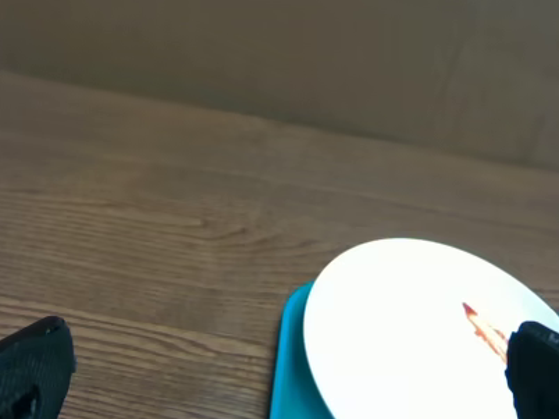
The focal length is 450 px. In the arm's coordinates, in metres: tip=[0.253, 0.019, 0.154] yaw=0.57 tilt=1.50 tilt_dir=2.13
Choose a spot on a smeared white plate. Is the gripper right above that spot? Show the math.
Smeared white plate: at (402, 334)
Going straight down, the gripper lands: below the image
Error right in the image: about 0.105 m
Error up in the image: about 0.151 m
Image right, in the arm's axes = (cos(yaw), sin(yaw)) = (cos(0.57), sin(0.57)) = (0.842, 0.540)
Image up, in the arm's axes = (-sin(yaw), cos(yaw)) = (-0.540, 0.842)
Move = error right * image right + error up * image up = 0.105 * (0.842, 0.540) + 0.151 * (-0.540, 0.842) = (0.007, 0.184) m
Target = tip + move = (0.253, 0.019) + (0.007, 0.184) = (0.260, 0.203) m
Length of the move = sqrt(0.007^2 + 0.184^2) = 0.184 m
Lined up (within 0.02 m)? 0.184 >= 0.02, so no
